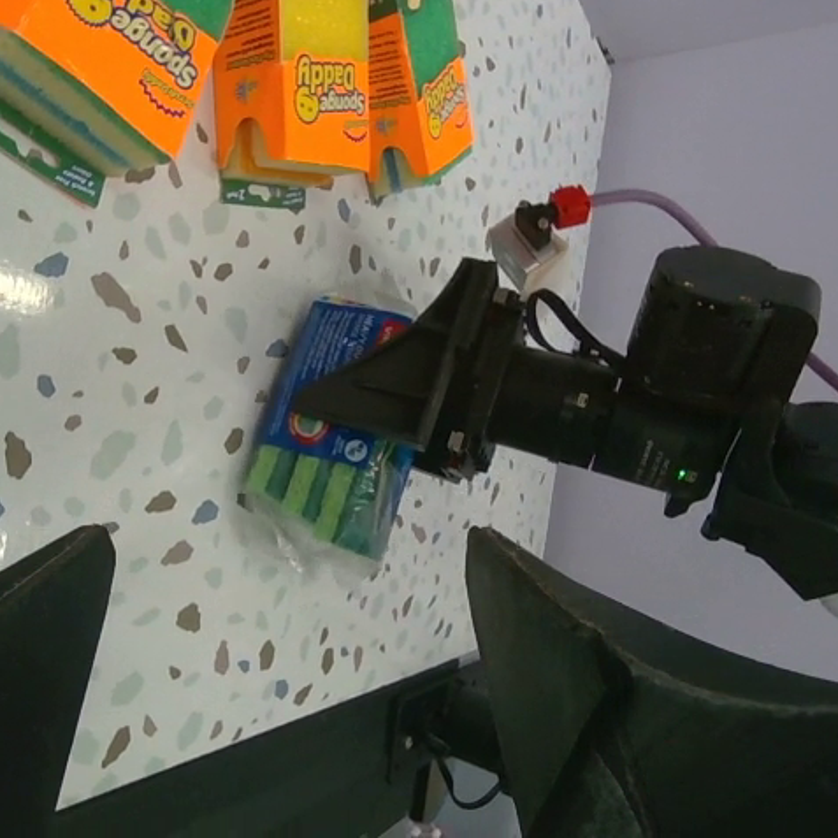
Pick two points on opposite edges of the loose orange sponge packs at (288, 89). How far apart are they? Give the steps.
Actual span ≈ 8.1 cm
Endpoints: (213, 89), (368, 89)
Span in the image = 368 - 213 = 155 px
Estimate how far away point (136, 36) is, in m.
0.239
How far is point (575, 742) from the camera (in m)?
0.085
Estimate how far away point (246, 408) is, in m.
0.380
